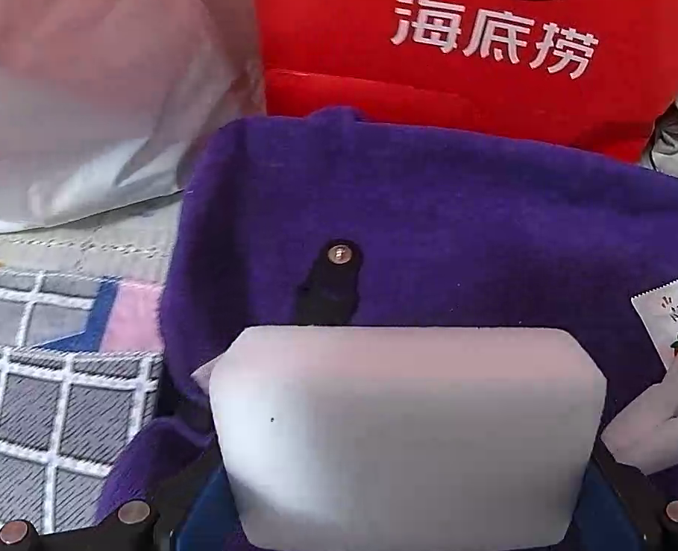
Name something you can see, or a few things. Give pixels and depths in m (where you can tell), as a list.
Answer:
- purple towel (474, 229): 0.228 m
- white plastic bag (19, 27)
- white sponge block (407, 438): 0.083 m

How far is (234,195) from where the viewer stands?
20.9 cm

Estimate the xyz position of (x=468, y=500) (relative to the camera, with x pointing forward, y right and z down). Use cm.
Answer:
(8.6, 2.6, 4.8)

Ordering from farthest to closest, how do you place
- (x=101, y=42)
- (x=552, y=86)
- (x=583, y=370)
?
(x=552, y=86) > (x=101, y=42) > (x=583, y=370)

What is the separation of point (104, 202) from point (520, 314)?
0.214 metres

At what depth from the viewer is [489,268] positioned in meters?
0.218

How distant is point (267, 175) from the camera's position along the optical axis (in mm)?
219

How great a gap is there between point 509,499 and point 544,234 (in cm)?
17.7

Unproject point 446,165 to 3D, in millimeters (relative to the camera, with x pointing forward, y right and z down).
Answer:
(224, 53, -56)

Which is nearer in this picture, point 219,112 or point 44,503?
point 44,503

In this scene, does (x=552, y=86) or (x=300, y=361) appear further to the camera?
(x=552, y=86)

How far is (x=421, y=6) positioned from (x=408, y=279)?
0.418ft

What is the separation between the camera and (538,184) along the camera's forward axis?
0.227 m

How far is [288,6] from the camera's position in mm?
186

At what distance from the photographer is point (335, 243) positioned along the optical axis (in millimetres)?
218

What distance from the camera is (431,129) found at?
217mm

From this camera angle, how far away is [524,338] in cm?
9.2

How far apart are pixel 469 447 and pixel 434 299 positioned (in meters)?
0.128
